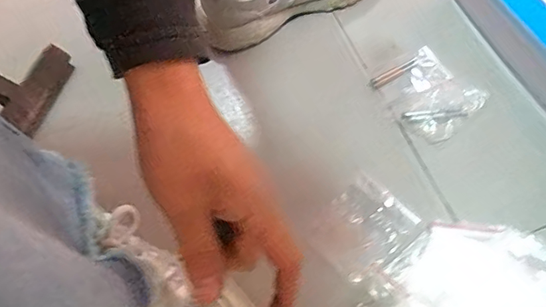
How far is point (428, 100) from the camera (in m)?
0.49
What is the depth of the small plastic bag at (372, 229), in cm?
41.1
